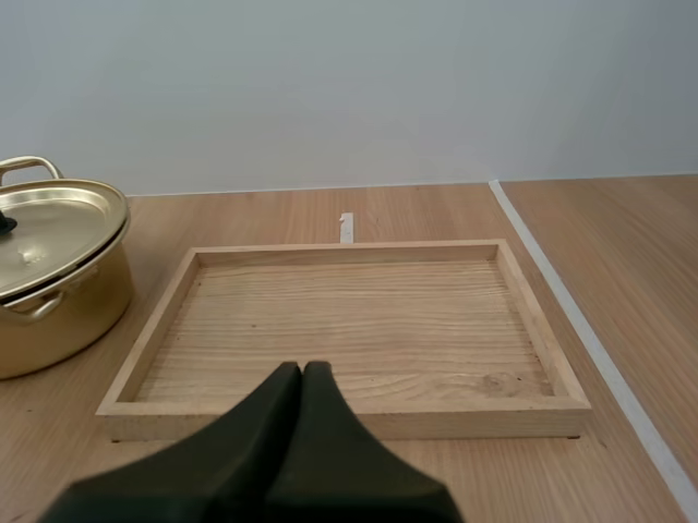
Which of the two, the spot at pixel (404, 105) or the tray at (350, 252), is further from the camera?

the spot at pixel (404, 105)

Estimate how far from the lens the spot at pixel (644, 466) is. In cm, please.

21 cm

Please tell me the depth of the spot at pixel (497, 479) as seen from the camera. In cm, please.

21 cm

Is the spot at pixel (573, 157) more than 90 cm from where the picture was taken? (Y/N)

N

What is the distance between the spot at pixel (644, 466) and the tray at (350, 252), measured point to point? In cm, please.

23 cm

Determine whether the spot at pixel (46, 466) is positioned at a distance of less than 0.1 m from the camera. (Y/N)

N

